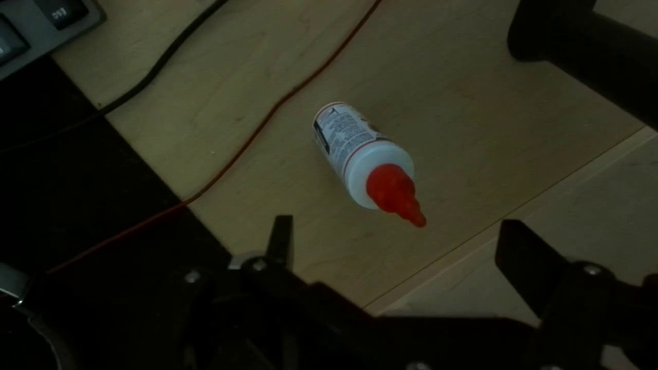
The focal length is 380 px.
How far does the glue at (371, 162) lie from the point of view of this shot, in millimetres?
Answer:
around 204 millimetres
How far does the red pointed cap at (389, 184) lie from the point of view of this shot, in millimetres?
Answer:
around 195 millimetres
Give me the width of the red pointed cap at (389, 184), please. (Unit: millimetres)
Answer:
around 21 millimetres
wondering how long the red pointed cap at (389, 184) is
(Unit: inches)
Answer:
around 1.6 inches
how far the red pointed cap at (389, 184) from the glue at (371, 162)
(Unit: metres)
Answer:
around 0.017 metres
